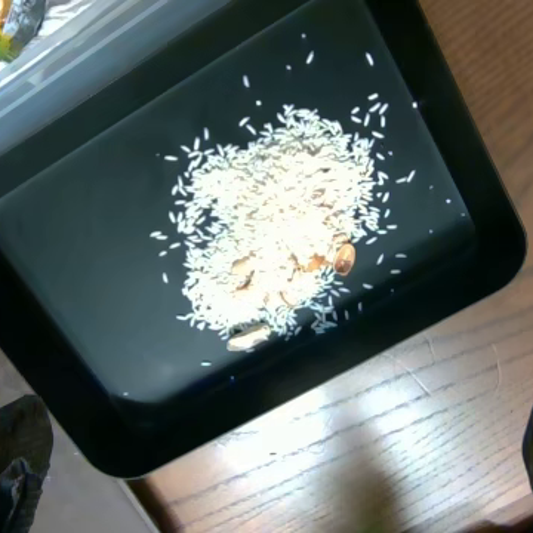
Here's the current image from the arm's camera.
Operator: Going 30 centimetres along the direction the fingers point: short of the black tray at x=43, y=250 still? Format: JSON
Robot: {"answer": false}
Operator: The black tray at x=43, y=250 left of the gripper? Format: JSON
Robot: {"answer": true}
